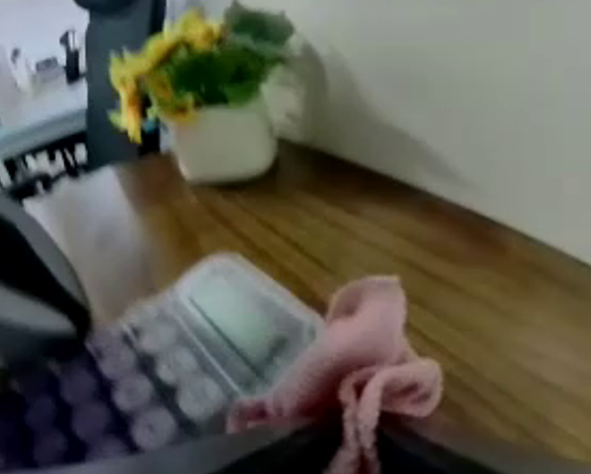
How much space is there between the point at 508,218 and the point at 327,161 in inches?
8.10

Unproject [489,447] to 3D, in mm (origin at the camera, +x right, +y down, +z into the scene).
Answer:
(47, 54, 62)

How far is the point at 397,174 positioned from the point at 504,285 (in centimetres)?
16.3

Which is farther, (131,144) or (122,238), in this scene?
(131,144)

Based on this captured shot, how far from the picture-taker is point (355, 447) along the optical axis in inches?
3.59

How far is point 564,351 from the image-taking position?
130 millimetres

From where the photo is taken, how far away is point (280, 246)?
0.239 metres

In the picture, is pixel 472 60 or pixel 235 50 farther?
pixel 235 50

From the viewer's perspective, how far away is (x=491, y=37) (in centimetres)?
18.5

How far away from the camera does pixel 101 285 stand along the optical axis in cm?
22.6

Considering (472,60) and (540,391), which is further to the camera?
(472,60)

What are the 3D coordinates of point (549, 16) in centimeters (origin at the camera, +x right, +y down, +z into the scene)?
(15.7, -15.0, 14.6)

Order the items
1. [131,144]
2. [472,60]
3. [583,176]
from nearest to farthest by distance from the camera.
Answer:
1. [583,176]
2. [472,60]
3. [131,144]

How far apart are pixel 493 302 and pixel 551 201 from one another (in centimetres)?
9.9

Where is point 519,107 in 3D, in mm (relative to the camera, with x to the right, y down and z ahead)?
(157, -97, 188)

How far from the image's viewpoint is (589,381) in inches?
4.42

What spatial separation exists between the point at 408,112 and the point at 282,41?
142mm

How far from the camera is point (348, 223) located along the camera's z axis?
0.255m

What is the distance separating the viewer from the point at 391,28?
251 mm

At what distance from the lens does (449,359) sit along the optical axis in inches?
5.62

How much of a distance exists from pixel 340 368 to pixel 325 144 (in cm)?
31.4

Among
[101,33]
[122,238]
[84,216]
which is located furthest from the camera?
[101,33]

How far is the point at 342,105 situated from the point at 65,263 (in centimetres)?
29.1
